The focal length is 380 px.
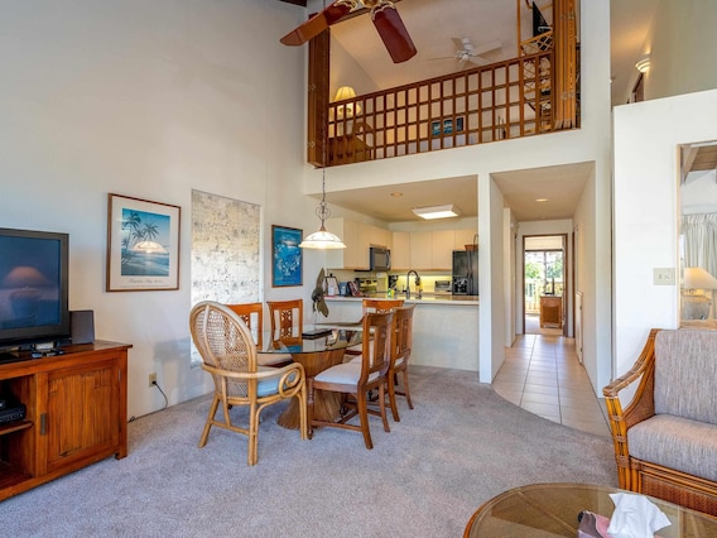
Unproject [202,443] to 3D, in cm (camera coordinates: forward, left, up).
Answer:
(260, 106, -119)

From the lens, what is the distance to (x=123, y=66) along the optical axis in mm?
3063

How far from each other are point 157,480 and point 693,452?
2716mm

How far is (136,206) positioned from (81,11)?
143cm

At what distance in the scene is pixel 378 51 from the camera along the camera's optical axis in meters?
6.02

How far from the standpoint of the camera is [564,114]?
3.58 meters

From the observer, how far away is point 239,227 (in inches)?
165

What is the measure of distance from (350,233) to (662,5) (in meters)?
4.82

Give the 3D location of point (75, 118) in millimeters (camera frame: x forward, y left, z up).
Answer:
(2777, 2054, 1094)

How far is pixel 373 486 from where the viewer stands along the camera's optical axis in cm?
209

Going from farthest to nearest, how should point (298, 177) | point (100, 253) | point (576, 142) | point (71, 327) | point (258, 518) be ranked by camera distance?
point (298, 177) → point (576, 142) → point (100, 253) → point (71, 327) → point (258, 518)

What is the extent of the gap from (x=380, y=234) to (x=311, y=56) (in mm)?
3032

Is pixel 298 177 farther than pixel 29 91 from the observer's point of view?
Yes

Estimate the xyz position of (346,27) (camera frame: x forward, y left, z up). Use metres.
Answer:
(5.44, 0.17, 3.47)

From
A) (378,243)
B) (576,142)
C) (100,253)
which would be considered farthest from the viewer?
(378,243)

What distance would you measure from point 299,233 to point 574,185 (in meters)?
3.50

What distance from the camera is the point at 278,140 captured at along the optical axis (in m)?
4.69

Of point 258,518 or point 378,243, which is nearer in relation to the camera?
point 258,518

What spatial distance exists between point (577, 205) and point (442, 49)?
10.7 ft

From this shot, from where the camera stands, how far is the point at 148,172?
3.26 metres

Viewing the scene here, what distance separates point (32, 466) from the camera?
6.76ft

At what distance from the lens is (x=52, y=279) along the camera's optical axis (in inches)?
90.4
